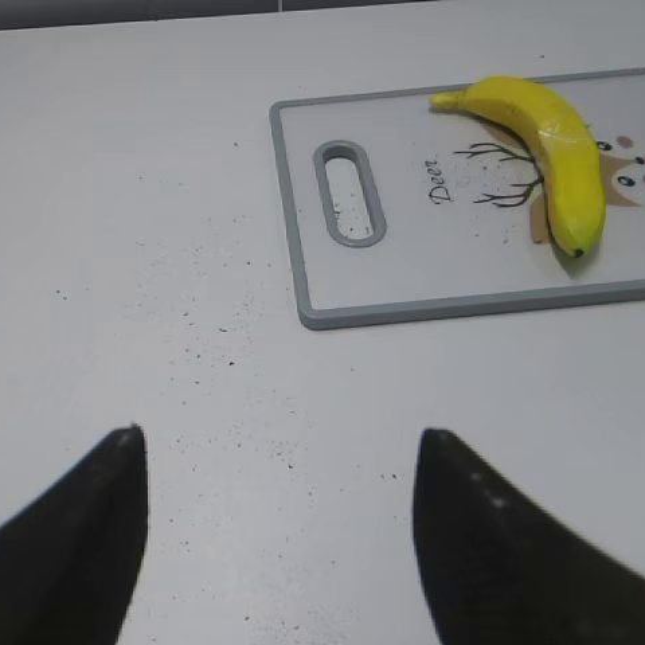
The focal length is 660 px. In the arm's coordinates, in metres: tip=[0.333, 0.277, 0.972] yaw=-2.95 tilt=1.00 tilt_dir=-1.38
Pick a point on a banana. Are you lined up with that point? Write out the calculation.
Banana: at (528, 108)
Where the gripper would land, going straight down: below the image
Gap right in the image: about 0.180 m
Gap up in the image: about 0.348 m
Image right, in the arm's axes = (cos(yaw), sin(yaw)) = (cos(-2.95), sin(-2.95)) = (-0.982, -0.190)
Image up, in the arm's axes = (-sin(yaw), cos(yaw)) = (0.190, -0.982)
Move = gap right * image right + gap up * image up = 0.180 * (-0.982, -0.190) + 0.348 * (0.190, -0.982) = (-0.111, -0.376) m
Target = tip + move = (0.333, 0.277) + (-0.111, -0.376) = (0.222, -0.099) m
Distance to move = sqrt((-0.111)^2 + (-0.376)^2) = 0.392 m
Lined up (within 0.02 m)? 0.392 >= 0.02, so no
